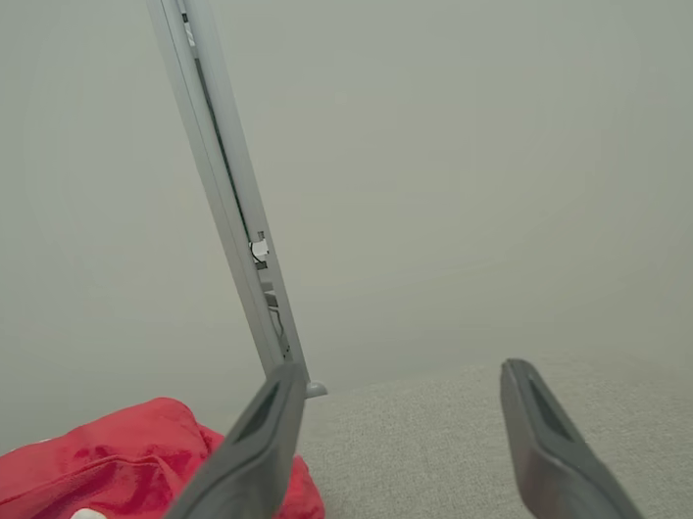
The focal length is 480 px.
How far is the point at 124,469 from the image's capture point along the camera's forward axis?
0.803ft

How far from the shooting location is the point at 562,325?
32.00 inches

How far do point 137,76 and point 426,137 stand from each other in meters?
0.404

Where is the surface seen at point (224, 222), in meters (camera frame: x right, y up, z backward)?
(-0.179, 0.052, -0.741)

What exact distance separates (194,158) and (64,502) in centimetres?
54.9

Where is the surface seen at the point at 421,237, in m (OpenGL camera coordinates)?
(0.120, 0.034, -0.764)

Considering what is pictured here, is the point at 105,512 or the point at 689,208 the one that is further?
the point at 689,208

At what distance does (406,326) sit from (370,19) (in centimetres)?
46.5

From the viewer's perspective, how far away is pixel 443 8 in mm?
686

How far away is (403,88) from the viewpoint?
0.710 meters

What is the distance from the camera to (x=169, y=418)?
13.58 inches

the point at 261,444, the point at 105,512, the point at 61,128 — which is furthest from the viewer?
the point at 61,128

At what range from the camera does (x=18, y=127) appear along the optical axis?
691 mm

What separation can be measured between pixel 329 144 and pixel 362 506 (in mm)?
533

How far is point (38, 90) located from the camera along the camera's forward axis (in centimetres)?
68.3

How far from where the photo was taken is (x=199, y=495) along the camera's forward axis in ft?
0.235

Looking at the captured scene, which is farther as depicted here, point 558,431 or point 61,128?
point 61,128

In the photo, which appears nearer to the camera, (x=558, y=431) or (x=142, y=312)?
(x=558, y=431)

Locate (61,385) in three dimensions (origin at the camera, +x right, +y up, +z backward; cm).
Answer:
(-44.3, -19.8, -77.6)

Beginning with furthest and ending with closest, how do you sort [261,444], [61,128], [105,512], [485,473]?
[61,128] > [485,473] > [105,512] > [261,444]

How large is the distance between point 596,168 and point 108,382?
84.5 cm

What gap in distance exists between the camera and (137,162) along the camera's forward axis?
2.334ft

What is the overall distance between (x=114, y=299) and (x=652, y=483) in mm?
723
